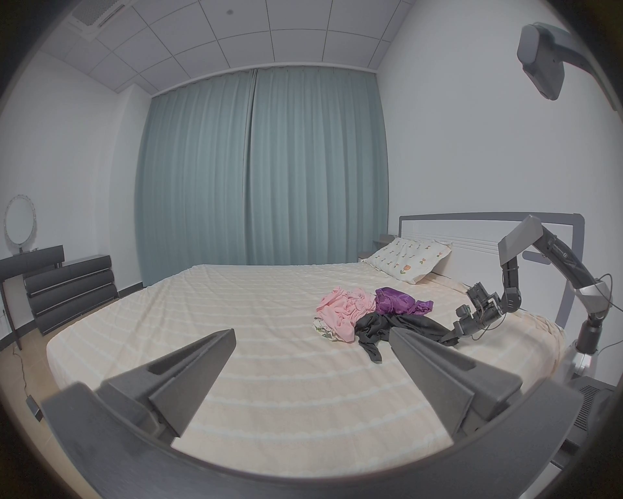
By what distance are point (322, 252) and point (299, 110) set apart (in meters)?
1.701

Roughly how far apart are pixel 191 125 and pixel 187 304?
220.2cm

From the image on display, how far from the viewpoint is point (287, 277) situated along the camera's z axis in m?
1.167

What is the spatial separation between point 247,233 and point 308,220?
0.686 metres

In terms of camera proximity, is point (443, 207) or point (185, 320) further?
point (443, 207)

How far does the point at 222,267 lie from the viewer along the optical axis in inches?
56.01

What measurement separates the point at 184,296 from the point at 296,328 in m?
0.676

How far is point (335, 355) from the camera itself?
1.424ft

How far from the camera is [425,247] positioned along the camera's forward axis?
3.404ft

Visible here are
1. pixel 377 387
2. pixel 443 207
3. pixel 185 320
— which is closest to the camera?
pixel 377 387

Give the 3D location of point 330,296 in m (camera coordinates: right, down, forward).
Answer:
(0.077, 0.181, 0.632)

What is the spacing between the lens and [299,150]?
170.2 centimetres

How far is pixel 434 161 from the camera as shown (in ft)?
3.376

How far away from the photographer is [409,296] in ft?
2.120

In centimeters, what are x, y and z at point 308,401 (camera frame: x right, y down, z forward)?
(-0.5, 32.8, 28.7)

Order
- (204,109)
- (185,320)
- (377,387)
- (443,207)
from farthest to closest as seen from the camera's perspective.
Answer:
1. (204,109)
2. (443,207)
3. (185,320)
4. (377,387)

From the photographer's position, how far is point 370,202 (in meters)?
1.855

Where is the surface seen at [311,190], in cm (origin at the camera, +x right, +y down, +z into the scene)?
(1.6, -63.6, 176.4)

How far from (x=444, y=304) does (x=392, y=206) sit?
4.355ft

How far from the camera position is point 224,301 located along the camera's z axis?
0.761 metres

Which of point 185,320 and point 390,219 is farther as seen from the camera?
point 390,219

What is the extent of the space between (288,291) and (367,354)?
1.871ft

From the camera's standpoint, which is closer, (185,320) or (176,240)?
(185,320)
